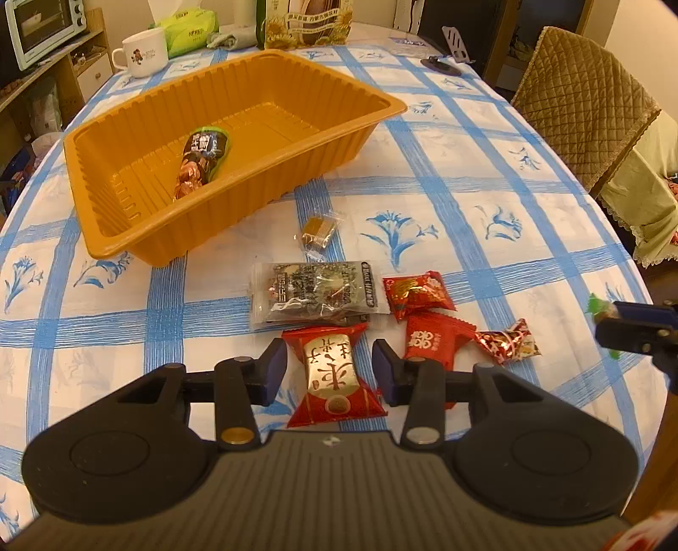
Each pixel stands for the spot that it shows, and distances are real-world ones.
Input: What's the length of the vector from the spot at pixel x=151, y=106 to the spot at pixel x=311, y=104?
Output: Roughly 17.5 cm
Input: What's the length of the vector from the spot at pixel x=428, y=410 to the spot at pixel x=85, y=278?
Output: Roughly 26.0 cm
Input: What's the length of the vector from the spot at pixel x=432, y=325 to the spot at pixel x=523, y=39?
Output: Roughly 369.9 cm
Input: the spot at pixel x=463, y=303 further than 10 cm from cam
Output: Yes
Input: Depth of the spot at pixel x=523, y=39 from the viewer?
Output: Roughly 217.4 cm
